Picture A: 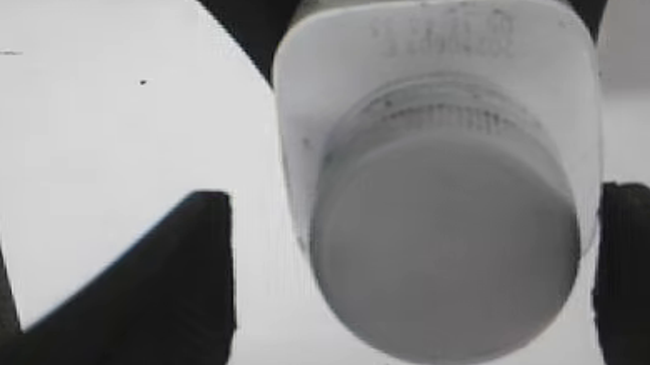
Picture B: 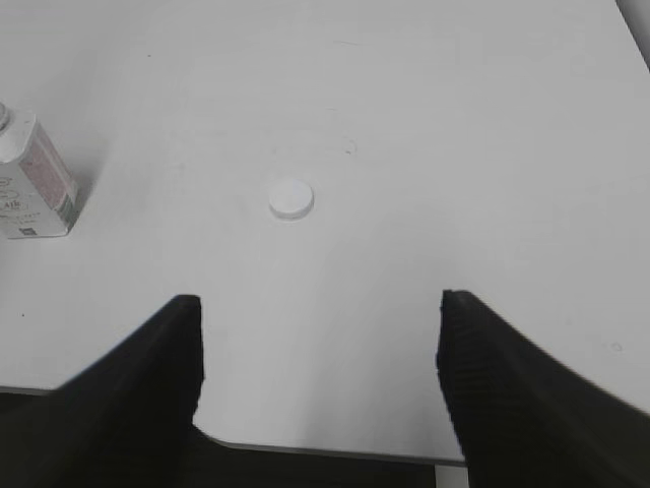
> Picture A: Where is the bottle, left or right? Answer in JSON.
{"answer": "right"}
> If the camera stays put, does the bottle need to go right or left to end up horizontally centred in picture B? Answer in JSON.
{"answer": "right"}
